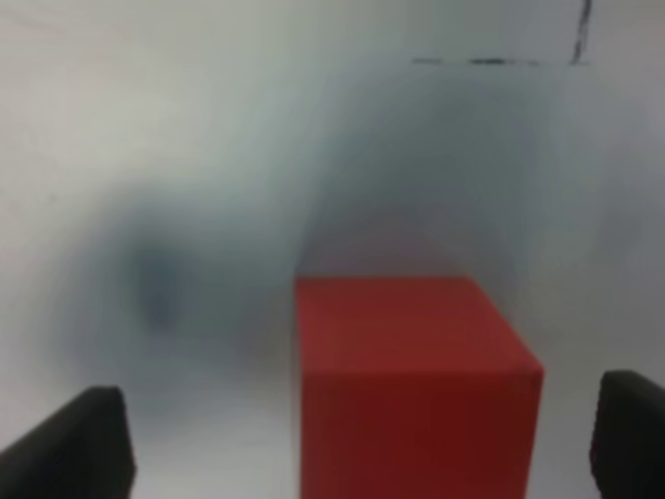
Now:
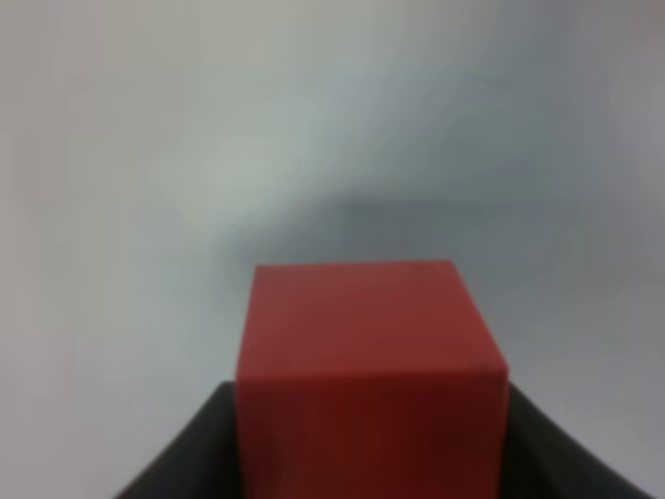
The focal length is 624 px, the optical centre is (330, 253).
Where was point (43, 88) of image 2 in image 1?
out of view
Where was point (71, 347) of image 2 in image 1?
out of view
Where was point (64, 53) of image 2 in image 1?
out of view
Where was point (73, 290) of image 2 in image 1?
out of view
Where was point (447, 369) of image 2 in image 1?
moved
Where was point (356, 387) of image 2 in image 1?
moved
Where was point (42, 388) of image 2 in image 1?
out of view
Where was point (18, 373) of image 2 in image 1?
out of view
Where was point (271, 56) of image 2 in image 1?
out of view
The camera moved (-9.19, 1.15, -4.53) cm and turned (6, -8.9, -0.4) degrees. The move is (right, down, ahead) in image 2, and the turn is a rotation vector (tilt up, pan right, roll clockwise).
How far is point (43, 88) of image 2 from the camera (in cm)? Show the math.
Same point in image 1: out of view, so can't triangulate
Depth by eye: about 16.7 cm
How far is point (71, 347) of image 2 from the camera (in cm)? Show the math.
Same point in image 1: out of view, so can't triangulate
Depth by eye: about 18.2 cm
